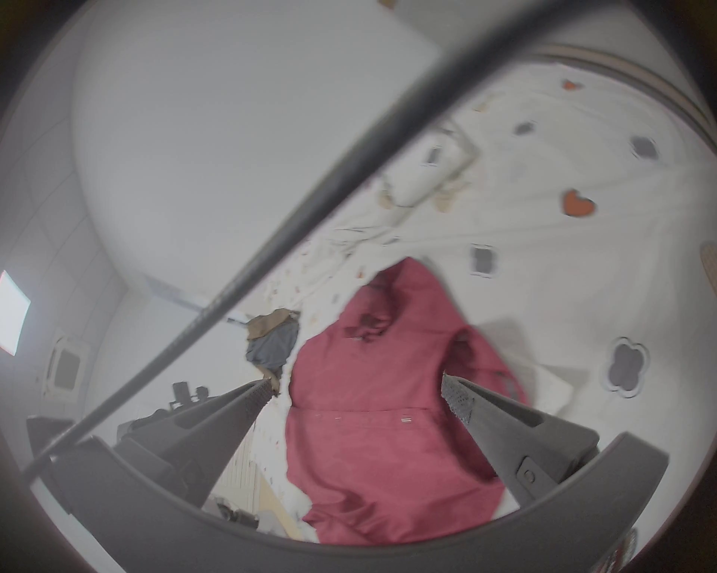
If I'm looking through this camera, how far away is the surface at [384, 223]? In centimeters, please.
44.7 cm from the camera.
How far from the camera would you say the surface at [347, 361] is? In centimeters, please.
Somewhere near 41.5 cm.
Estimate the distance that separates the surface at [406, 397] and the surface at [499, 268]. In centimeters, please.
About 20.9 cm apart.
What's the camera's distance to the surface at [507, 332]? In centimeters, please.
17.3 cm or so.
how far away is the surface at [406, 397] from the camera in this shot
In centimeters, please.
I'd estimate 24.5 cm.
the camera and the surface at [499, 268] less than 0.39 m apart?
yes
